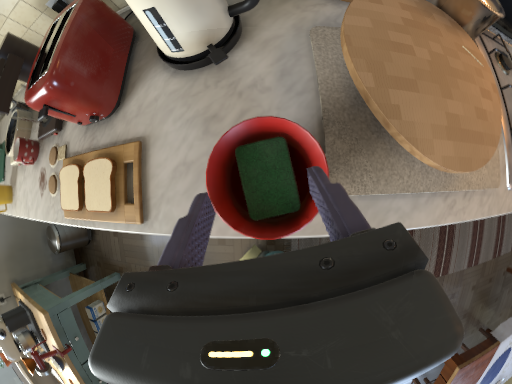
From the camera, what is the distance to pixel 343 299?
0.045 m

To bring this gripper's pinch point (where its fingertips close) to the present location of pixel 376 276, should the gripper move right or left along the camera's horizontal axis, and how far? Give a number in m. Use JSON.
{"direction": "right", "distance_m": 0.030}

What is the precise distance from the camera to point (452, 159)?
0.211 metres

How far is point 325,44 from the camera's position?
30.3 cm

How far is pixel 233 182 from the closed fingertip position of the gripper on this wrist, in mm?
146

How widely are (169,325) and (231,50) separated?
0.416m

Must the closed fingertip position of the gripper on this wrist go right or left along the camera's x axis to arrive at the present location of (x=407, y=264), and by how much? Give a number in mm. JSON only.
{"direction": "right", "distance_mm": 40}

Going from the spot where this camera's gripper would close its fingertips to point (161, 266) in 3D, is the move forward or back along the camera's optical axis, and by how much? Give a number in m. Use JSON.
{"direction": "back", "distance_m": 0.067}

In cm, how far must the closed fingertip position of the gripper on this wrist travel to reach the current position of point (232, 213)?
11.4

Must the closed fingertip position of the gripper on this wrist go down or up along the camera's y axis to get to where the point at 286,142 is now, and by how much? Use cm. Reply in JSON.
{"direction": "up", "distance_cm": 6.0}

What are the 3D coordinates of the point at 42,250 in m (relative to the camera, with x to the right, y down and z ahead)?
(-1.772, 0.486, 1.047)

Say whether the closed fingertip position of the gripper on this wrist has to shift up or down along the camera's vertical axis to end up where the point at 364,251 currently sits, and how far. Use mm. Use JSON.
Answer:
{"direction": "down", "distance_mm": 18}

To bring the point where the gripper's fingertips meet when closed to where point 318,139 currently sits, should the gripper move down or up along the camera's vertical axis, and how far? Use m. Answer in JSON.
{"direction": "up", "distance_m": 0.083}

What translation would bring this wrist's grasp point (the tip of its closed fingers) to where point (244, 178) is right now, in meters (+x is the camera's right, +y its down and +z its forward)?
(-0.016, -0.016, 0.104)

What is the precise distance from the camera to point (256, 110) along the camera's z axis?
0.329 metres

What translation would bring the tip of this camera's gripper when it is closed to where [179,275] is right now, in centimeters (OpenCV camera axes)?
(-2.9, 3.0, -8.6)

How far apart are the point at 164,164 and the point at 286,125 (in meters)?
0.236

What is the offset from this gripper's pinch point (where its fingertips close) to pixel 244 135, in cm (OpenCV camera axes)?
(-1.6, -7.0, 10.4)

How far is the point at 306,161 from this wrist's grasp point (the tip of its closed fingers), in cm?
14.2

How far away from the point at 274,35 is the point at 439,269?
171.1 cm
